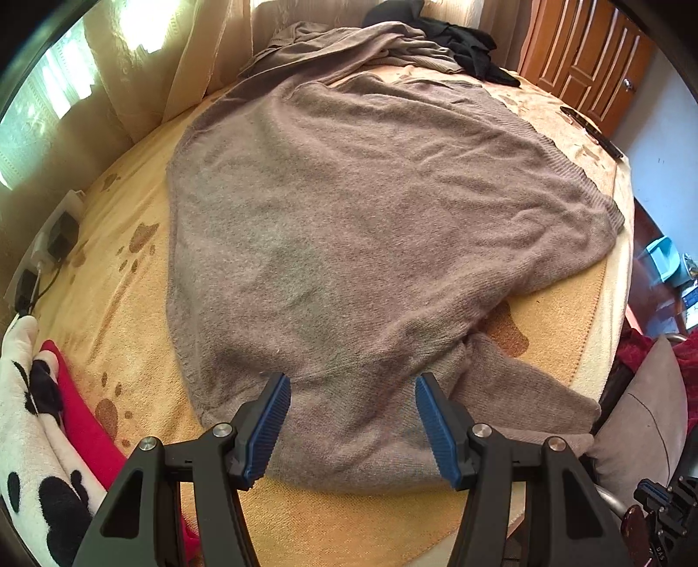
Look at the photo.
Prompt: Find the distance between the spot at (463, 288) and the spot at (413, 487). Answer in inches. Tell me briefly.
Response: The Euclidean distance from the spot at (463, 288) to the spot at (413, 487) measures 4.8 in.

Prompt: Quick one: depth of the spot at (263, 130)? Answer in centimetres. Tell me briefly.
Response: From the viewpoint of this photo, the spot at (263, 130) is 23.6 cm away.

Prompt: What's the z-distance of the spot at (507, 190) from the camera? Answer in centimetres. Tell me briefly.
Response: Relative to the camera, the spot at (507, 190) sits at a depth of 20.1 cm.

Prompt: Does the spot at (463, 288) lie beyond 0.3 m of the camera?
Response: No.

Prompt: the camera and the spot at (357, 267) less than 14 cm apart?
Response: No.

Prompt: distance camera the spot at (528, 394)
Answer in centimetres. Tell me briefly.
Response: From the viewpoint of this photo, the spot at (528, 394) is 13.8 cm away.

